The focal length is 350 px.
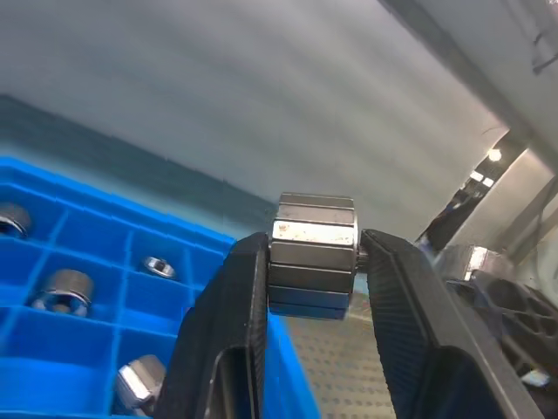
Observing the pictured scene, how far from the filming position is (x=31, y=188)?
26.0 centimetres

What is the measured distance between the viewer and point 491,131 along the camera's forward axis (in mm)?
817

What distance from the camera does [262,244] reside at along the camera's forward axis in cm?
8.8

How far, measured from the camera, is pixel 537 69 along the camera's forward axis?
29.89 inches

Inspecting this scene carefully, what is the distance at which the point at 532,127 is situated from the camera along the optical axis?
0.853 metres

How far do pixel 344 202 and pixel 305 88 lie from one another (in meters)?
0.559

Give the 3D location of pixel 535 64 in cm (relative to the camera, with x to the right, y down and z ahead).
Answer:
(57.0, -33.4, 74.5)

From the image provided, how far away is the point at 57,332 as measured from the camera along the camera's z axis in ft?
0.610

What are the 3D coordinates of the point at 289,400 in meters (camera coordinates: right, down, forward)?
(0.006, 0.114, 0.208)

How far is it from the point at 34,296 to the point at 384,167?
0.701 metres

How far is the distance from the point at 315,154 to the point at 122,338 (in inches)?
21.51

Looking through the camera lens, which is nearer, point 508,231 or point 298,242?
point 298,242

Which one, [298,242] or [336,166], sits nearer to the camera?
[298,242]

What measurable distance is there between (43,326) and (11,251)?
6.2 cm

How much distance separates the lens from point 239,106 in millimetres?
586

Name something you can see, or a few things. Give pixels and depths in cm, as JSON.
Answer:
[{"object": "roller", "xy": [312, 256], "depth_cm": 8.8}]

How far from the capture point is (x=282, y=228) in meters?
0.091

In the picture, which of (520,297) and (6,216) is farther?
(6,216)
